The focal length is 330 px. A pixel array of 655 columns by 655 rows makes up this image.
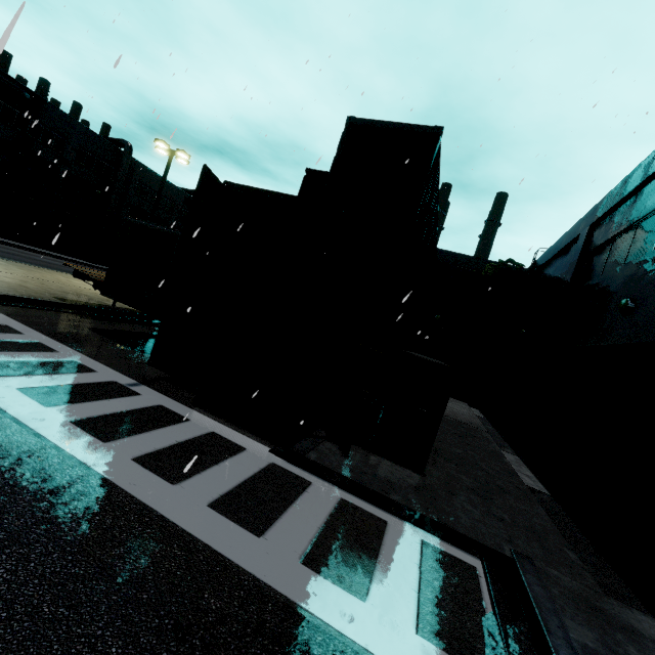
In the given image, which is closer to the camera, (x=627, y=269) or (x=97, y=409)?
(x=97, y=409)

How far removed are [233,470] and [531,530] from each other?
5735 mm

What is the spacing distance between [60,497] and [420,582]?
14.5 feet

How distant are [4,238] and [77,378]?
40243mm

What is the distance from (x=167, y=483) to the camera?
4500mm

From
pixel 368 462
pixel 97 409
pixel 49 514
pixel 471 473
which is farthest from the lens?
pixel 471 473

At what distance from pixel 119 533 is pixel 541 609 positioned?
5.03m

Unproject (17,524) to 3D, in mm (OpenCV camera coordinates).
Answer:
(-2993, 1905, 3166)

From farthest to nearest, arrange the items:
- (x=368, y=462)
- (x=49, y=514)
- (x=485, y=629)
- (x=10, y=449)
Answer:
(x=368, y=462) > (x=10, y=449) > (x=485, y=629) > (x=49, y=514)

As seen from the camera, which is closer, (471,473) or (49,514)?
(49,514)

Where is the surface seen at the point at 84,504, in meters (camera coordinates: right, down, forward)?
(-2.73, 1.98, 3.68)

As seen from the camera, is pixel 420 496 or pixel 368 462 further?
pixel 368 462

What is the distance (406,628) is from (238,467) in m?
3.23

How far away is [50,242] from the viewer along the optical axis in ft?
125

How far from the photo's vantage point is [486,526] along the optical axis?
582 cm

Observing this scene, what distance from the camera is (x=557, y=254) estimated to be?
17.8 meters

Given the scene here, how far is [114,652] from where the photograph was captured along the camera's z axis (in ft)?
7.92

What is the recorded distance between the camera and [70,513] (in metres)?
3.49

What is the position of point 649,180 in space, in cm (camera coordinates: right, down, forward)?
(1010, -461, 1028)

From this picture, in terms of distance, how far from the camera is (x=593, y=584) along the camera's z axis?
16.6 feet

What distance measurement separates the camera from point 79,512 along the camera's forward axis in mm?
3547

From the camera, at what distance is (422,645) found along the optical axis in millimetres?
3324

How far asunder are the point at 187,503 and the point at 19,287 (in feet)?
45.7
